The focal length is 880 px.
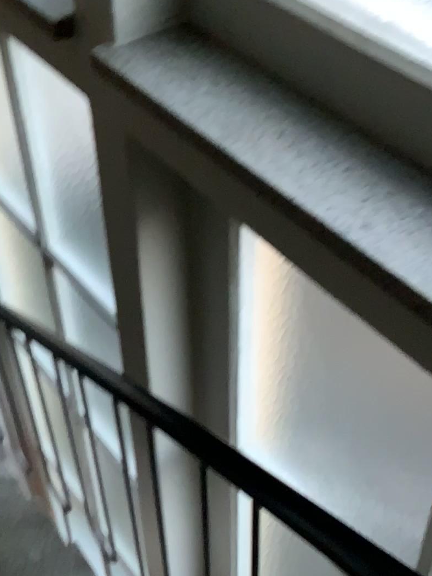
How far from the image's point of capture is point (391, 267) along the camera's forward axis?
1122 mm

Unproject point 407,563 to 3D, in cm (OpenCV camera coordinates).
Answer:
(38, 55, 178)

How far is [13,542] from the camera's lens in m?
2.67

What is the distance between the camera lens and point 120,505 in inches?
89.8

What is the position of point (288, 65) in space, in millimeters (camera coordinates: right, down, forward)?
(116, -355, 1411)

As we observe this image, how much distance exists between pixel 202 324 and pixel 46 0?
2.80 feet

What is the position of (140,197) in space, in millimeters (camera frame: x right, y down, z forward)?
(-154, -184, 1786)

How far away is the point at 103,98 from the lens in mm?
1707

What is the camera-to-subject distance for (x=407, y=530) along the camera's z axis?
1745 mm

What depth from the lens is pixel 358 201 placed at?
1.19 metres

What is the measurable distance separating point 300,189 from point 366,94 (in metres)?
0.19

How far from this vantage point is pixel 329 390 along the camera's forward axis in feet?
5.99

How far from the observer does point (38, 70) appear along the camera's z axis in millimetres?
2468

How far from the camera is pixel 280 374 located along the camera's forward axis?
82.0 inches
